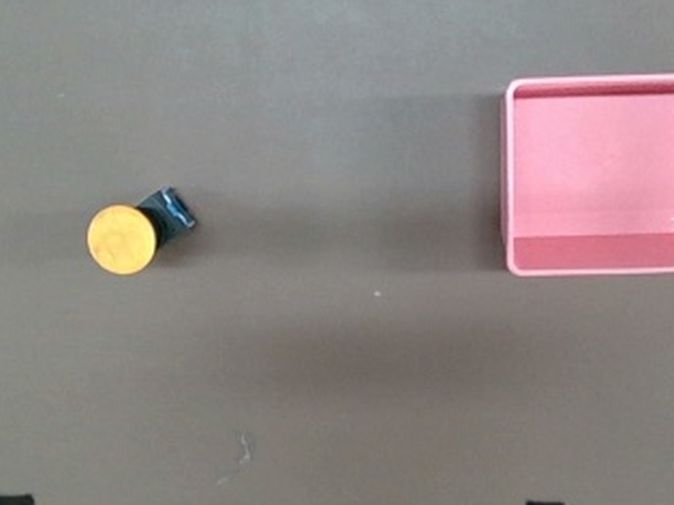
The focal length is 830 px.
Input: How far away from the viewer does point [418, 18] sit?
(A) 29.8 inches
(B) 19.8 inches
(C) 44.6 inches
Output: B
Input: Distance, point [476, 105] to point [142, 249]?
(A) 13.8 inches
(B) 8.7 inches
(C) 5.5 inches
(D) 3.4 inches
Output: B
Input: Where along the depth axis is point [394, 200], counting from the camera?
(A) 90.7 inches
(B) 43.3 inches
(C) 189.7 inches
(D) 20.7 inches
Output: D
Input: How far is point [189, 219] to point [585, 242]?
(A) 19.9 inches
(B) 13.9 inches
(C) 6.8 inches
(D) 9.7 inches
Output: D
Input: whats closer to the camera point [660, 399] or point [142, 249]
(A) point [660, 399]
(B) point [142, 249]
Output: B
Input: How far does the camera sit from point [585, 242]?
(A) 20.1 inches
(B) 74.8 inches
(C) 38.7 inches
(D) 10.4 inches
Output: A
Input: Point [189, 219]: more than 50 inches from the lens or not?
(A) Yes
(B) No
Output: B
